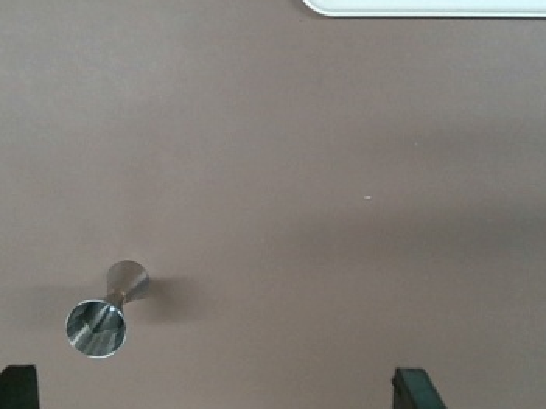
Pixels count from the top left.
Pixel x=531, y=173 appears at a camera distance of 563 mm.
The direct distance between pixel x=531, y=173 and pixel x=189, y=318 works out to 349 mm.
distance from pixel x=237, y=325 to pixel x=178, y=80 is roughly 240 mm
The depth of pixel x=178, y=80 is 541 mm.
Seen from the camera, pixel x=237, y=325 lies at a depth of 587 mm.
